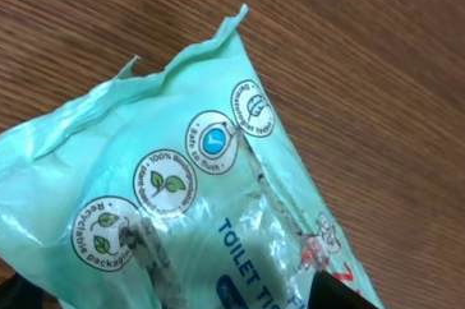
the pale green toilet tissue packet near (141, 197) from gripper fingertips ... 2.4 centimetres.
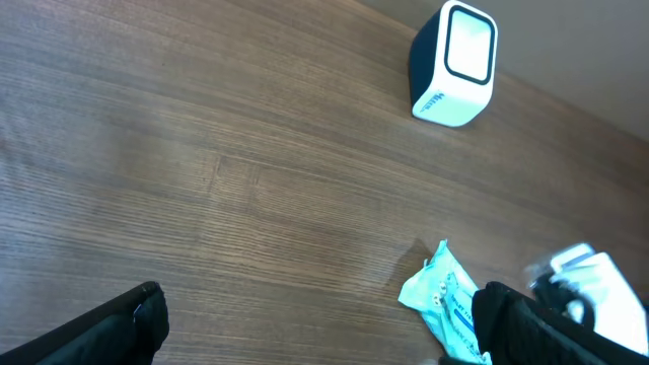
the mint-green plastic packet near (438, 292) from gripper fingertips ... 27.2 centimetres.
